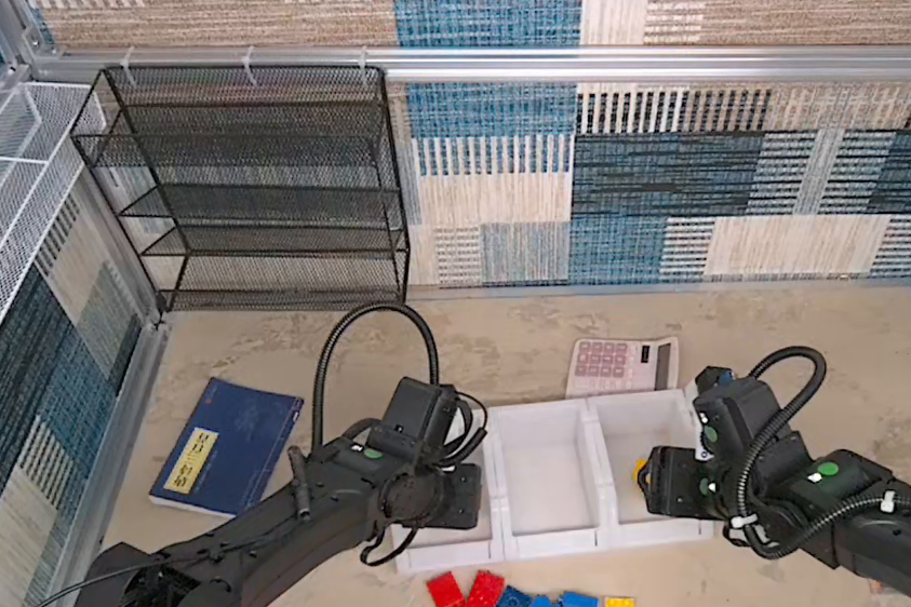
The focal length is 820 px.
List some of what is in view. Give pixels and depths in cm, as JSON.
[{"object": "red lego eight-stud brick", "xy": [485, 591], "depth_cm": 91.0}, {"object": "pink calculator", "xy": [599, 364], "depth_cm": 112.0}, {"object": "red lego square brick", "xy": [446, 594], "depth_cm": 91.4}, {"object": "black mesh shelf rack", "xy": [244, 188], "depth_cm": 112.0}]
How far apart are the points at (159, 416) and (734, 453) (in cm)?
77.6
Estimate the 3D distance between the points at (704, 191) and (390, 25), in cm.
47.7
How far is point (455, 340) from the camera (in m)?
1.177
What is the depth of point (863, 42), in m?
0.968
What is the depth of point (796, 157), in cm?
110.3
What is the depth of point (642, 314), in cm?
120.2
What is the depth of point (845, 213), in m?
1.171
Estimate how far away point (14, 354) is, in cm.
93.7
